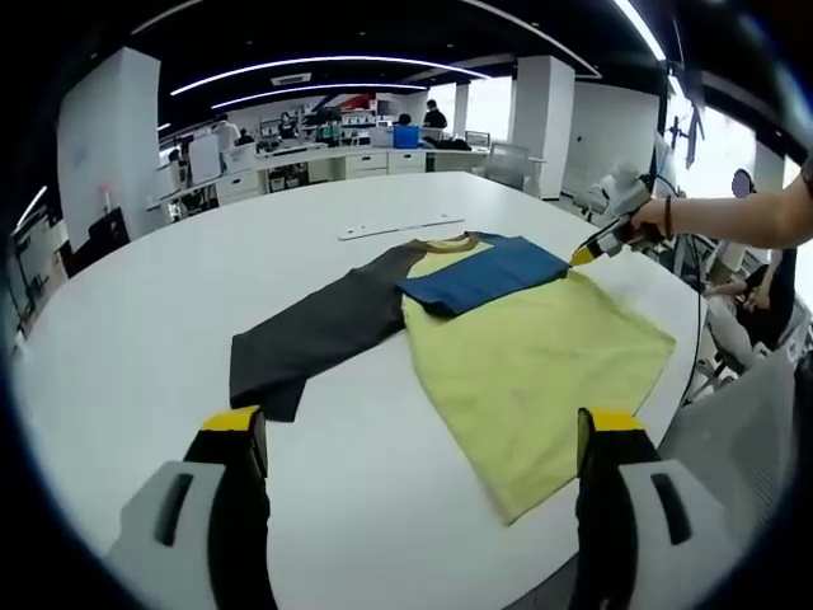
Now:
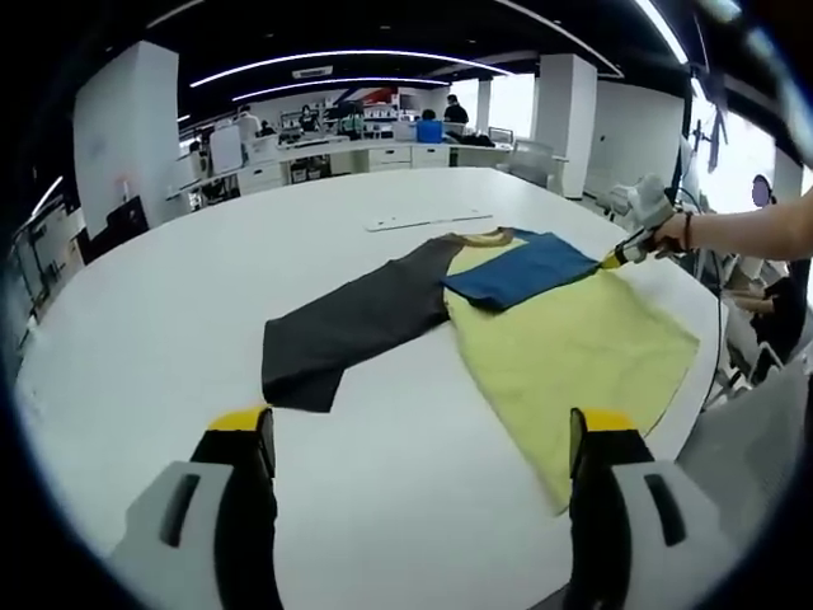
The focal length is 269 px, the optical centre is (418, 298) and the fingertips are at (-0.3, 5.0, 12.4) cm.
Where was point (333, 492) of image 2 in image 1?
[299, 499]
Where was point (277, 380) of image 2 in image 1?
[244, 393]
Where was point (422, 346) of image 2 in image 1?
[379, 354]
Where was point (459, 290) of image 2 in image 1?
[415, 296]
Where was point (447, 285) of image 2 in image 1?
[406, 291]
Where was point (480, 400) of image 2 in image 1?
[431, 410]
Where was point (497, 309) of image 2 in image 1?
[449, 314]
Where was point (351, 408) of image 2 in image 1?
[314, 418]
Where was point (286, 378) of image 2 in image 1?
[252, 390]
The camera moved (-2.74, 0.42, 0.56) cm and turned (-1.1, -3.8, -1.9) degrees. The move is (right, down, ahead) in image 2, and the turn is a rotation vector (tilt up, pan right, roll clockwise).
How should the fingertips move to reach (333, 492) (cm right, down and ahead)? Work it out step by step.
Same point in image 1: (299, 499)
Lens distortion: too large to triangulate
Estimated depth: about 14.6 cm
Right of the camera: about -6.0 cm
Down from the camera: about 13.8 cm
From the fingertips = (right, down, depth) - fingertips = (-6.0, 13.8, 14.6) - (-0.3, 5.0, 12.4) = (-5.7, 8.8, 2.2) cm
Between the fingers? no
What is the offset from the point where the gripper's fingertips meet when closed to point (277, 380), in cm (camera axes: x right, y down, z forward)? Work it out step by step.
Same point in image 1: (244, 393)
Lens distortion: too large to triangulate
Estimated depth: about 21.3 cm
Right of the camera: about -12.9 cm
Down from the camera: about 7.5 cm
From the fingertips = (right, down, depth) - fingertips = (-12.9, 7.5, 21.3) - (-0.3, 5.0, 12.4) = (-12.6, 2.5, 8.9) cm
Between the fingers? no
